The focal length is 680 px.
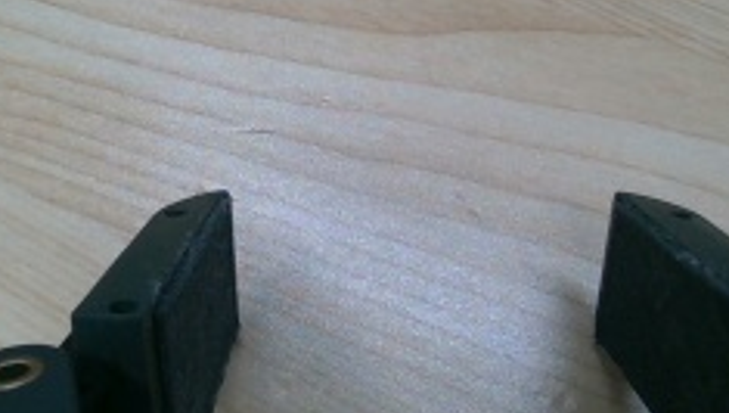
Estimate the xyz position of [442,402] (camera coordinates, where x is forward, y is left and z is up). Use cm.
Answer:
(10.6, -1.2, -3.1)

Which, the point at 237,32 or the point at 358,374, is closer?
the point at 358,374

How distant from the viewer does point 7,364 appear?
0.210 feet

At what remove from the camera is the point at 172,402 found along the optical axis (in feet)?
0.225

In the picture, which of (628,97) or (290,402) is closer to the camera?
(290,402)

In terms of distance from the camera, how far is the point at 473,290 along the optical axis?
11.5 centimetres

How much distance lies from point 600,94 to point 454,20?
0.034 metres

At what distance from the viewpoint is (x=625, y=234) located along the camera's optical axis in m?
0.089

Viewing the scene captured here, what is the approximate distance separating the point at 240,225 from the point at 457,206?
0.039 meters

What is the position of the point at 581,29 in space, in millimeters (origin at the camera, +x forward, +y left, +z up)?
(142, -46, 37)

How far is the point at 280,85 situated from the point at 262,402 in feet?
0.206

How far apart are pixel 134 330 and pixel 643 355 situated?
61 millimetres

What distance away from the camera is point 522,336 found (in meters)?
0.111

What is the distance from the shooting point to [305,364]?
109mm

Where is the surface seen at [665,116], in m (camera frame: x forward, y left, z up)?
(0.132, -0.059, 0.018)

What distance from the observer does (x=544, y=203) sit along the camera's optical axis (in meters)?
0.123

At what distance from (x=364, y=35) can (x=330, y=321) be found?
0.063m

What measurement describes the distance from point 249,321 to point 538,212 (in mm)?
55

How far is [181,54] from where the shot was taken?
0.461 ft

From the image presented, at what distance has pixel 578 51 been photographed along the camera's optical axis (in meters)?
0.140

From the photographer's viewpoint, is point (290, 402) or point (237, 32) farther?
point (237, 32)
